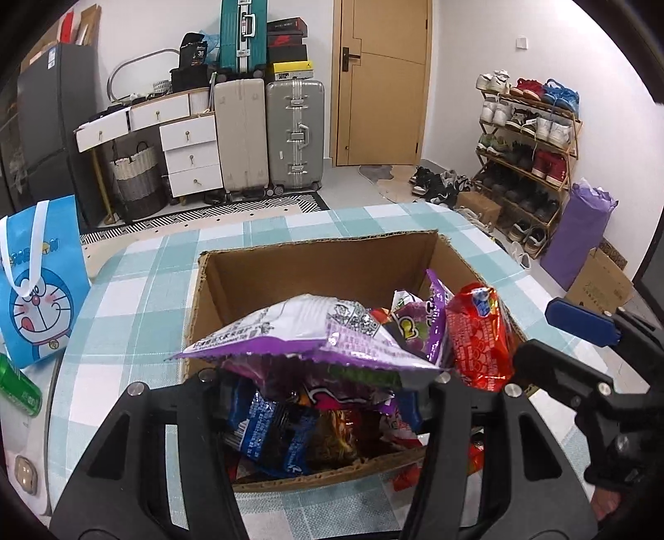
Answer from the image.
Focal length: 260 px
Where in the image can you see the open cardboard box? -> (324, 245)
